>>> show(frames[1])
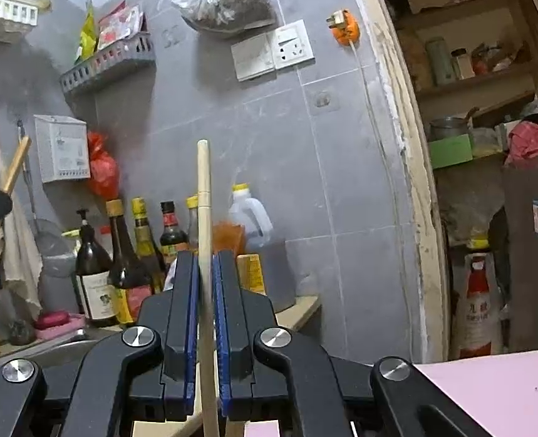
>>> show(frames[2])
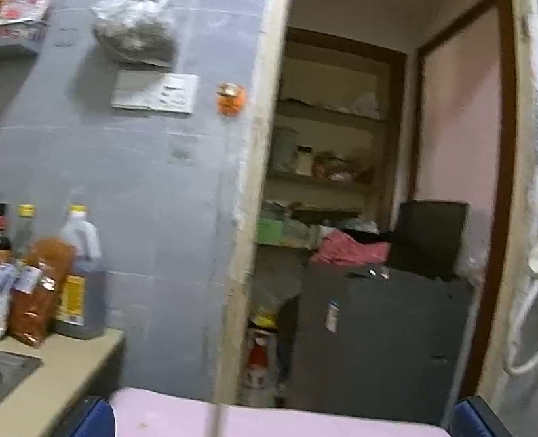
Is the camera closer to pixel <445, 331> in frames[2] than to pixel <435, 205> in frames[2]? yes
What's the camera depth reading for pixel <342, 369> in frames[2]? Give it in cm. The camera is 122.9 cm from pixel <342, 369> in frames[2].
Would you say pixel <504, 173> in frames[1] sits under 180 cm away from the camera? yes
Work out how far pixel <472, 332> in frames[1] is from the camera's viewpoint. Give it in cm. That's 148.8 cm.
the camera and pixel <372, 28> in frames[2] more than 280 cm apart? no
